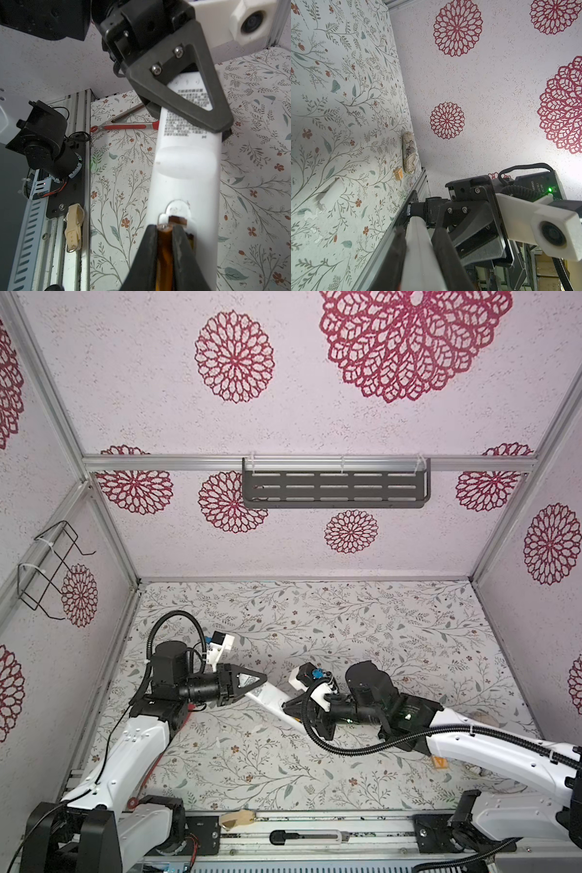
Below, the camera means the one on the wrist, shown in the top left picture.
gripper-frame up/down to the remote control at (185, 164) (inches):
1.0 up
the remote control at (185, 164) lateral displacement from the jaws (inches):
0.6 right
the remote control at (185, 164) forward offset from fingertips along the gripper's pointing direction (inches):
1.2
